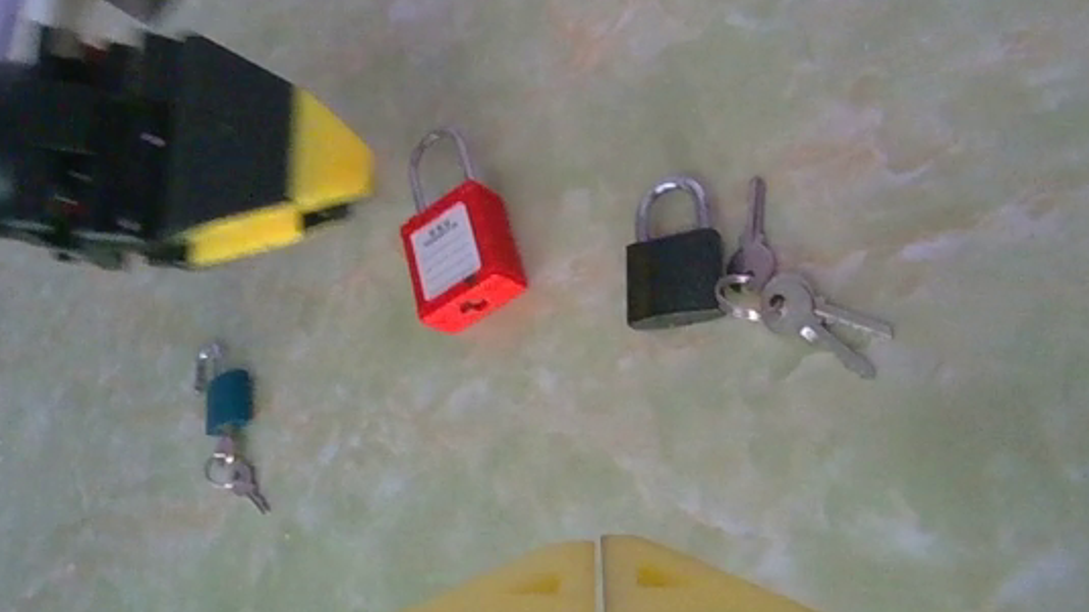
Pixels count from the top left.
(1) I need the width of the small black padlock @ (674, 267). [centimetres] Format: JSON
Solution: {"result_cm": 3.2}
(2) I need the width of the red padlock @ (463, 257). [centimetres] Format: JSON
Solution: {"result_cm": 4.1}
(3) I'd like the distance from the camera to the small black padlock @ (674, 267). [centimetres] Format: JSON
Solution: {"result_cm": 25.4}
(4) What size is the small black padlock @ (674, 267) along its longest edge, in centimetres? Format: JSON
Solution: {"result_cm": 5.2}
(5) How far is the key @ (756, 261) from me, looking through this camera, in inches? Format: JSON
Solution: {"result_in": 9.8}
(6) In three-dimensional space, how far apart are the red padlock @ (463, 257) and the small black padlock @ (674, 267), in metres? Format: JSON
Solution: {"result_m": 0.082}
